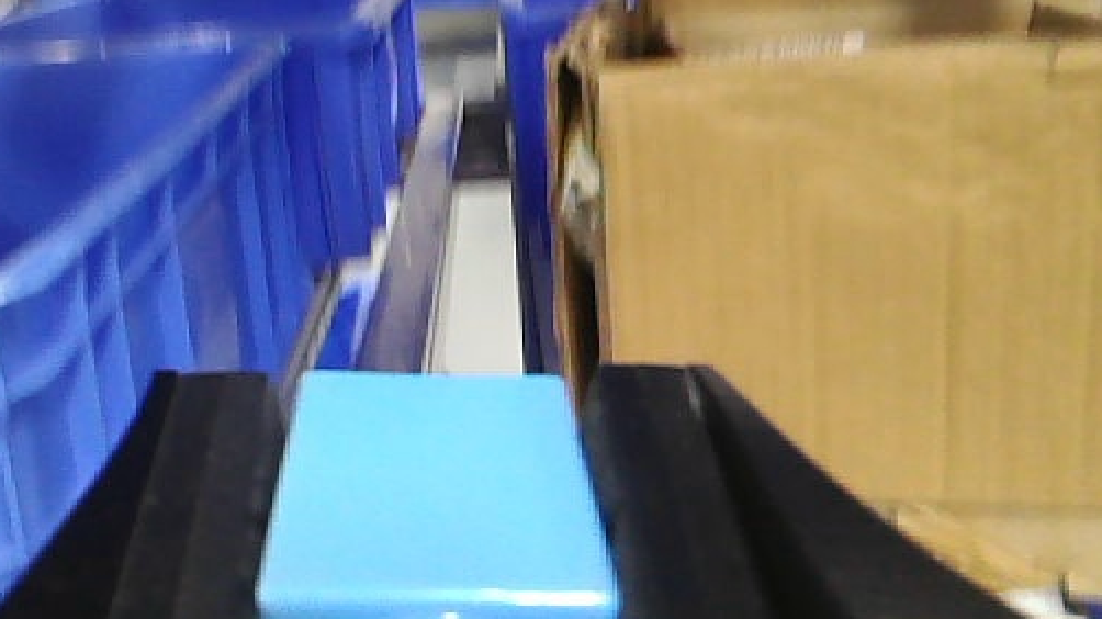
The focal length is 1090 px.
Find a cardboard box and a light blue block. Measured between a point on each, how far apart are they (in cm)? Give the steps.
Cardboard box: pixel (839, 205), depth ≈ 34.0 cm
Light blue block: pixel (435, 582), depth ≈ 8.3 cm
Offset in the image plane ≈ 12.8 cm
Depth offset = 34.0 - 8.3 = 25.7 cm
Straight-line distance = √(offset in the image plane² + depth offset²) = √(12.8² + 25.7²) = 28.7 cm
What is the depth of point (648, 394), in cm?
10.6
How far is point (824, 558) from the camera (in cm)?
7.8
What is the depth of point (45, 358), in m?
0.28
